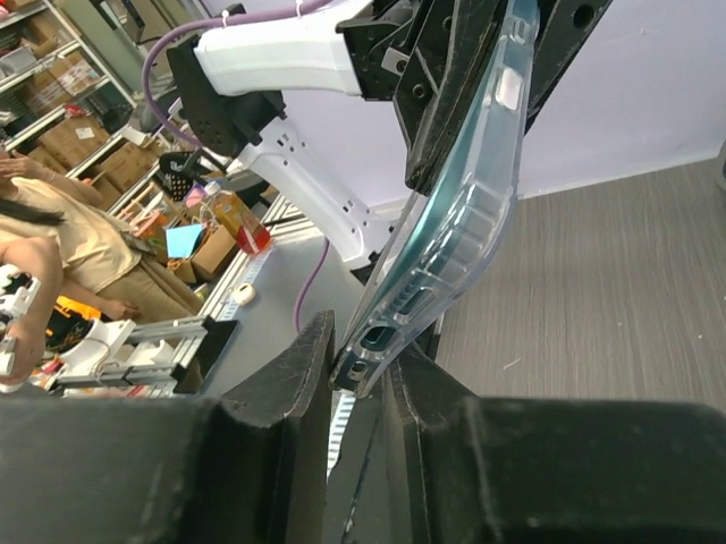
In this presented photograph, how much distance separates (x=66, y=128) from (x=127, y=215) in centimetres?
93.3

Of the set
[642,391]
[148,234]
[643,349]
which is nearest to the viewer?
[642,391]

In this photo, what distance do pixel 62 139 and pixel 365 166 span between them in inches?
136.48

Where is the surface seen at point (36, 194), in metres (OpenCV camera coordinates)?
(-1.066, -0.252, 1.430)

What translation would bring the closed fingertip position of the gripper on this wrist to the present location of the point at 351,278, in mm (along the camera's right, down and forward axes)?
(-21, -6, 644)

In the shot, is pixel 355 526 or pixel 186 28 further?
pixel 355 526

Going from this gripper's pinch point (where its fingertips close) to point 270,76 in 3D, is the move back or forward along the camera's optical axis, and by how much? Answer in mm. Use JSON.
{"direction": "forward", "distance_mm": 229}

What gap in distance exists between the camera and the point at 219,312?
3.042 feet

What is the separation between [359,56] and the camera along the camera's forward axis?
11.97 inches

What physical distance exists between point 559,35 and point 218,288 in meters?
0.949

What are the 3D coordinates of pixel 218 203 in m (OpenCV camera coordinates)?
(-0.314, -0.147, 0.952)

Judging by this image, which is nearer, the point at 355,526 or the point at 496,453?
the point at 496,453

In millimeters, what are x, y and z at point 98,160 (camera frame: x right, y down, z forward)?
(-2147, -898, 3545)

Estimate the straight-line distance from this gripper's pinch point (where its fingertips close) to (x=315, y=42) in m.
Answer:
0.256

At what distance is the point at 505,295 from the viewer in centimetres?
59.8

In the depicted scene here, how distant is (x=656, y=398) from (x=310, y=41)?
441 millimetres

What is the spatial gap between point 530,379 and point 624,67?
0.450 metres

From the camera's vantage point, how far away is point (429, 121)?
0.543 ft

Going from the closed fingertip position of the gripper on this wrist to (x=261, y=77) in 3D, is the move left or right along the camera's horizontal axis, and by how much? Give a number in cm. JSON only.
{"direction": "left", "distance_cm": 8.7}

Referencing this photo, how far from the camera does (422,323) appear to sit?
10.4cm

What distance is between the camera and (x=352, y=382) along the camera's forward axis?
11.6 cm

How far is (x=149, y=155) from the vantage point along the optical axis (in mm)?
3887

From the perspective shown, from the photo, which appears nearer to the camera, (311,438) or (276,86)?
(311,438)

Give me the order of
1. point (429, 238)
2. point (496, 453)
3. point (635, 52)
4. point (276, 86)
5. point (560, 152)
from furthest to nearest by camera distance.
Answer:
point (560, 152), point (635, 52), point (276, 86), point (429, 238), point (496, 453)

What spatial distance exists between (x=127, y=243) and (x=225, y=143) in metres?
1.412

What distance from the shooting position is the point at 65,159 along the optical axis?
3.338 m

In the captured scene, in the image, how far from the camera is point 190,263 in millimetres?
2785
